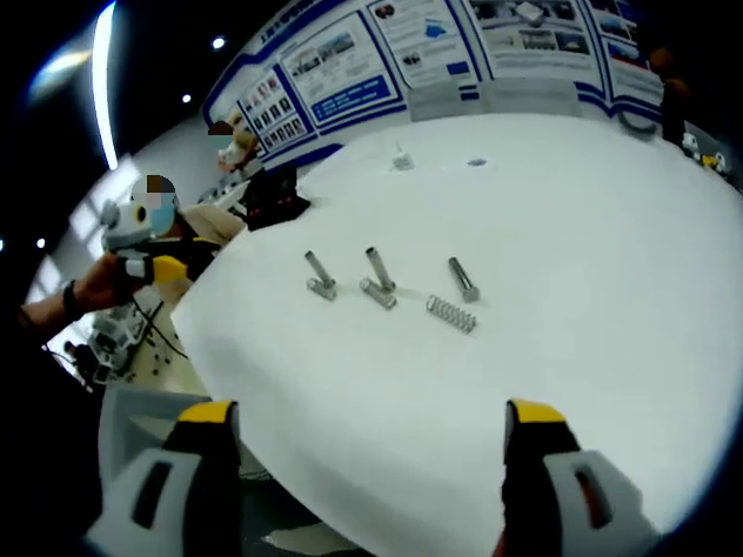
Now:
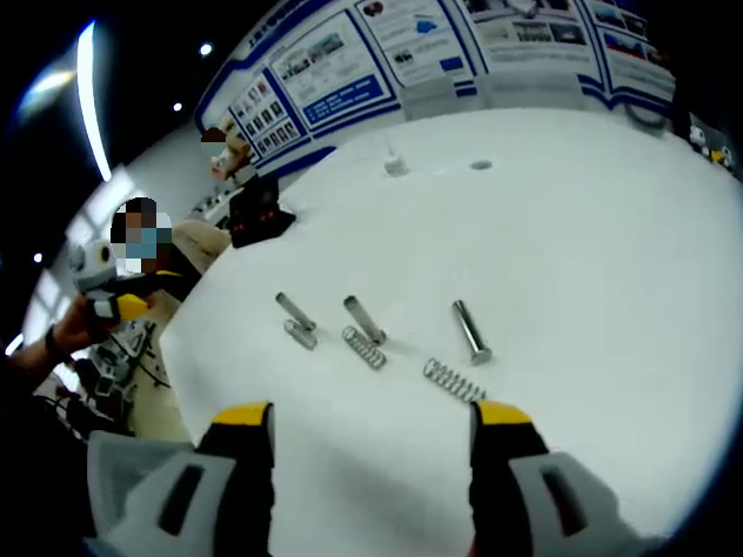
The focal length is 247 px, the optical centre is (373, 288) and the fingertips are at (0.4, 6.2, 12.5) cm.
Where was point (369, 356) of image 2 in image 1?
[383, 299]
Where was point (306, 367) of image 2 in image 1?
[326, 316]
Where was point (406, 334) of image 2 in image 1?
[411, 284]
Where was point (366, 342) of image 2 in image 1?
[380, 289]
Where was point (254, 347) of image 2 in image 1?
[276, 308]
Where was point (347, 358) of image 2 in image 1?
[363, 304]
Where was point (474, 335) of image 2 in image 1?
[466, 279]
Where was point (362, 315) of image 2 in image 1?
[379, 265]
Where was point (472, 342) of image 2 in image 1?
[464, 285]
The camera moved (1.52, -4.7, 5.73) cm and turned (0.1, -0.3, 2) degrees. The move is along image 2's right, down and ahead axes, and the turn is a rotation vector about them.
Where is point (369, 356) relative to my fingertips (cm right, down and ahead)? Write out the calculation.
Same point in image 1: (383, 299)
Lens distortion: small
With the camera's turn undone = (383, 299) rotated by (-0.1, 0.3, -2) degrees = (385, 299)
Disparity in y = 299 - 356 = -57 px
Pixels from centre = 299 - 288 = 11 px
Depth = (focal length * move down - pixels from centre * move ahead) / disparity = (247 * (-4.7) - 11 * 5.73) / (-57) = (-1160.9 - 63.03) / (-57) = -1223.93 / (-57) = 21.5 cm
Right of the camera: about -0.3 cm
Down from the camera: about 6.1 cm
From the fingertips = (right, down, depth) - fingertips = (-0.3, 6.1, 21.5) - (0.4, 6.2, 12.5) = (-0.7, -0.1, 9.0) cm
Between the fingers? no
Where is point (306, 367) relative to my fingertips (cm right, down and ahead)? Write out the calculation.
Same point in image 1: (326, 316)
Lens distortion: too large to triangulate
Depth by eye: about 23.8 cm
Right of the camera: about -6.8 cm
Down from the camera: about 8.1 cm
From the fingertips = (right, down, depth) - fingertips = (-6.8, 8.1, 23.8) - (0.4, 6.2, 12.5) = (-7.2, 1.9, 11.3) cm
Between the fingers? no
